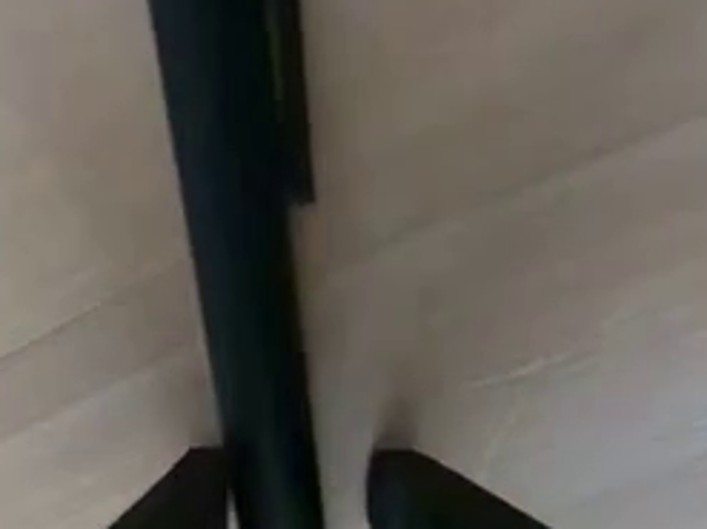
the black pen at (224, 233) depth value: 8.0 cm.
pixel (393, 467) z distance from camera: 9.4 cm.
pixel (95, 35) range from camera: 7.6 cm.
